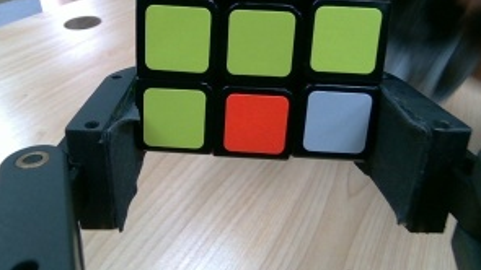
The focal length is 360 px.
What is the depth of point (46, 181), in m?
0.06
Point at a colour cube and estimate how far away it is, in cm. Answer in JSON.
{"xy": [263, 5], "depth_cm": 8.2}
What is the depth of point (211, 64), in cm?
8.5
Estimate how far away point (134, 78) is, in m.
0.10
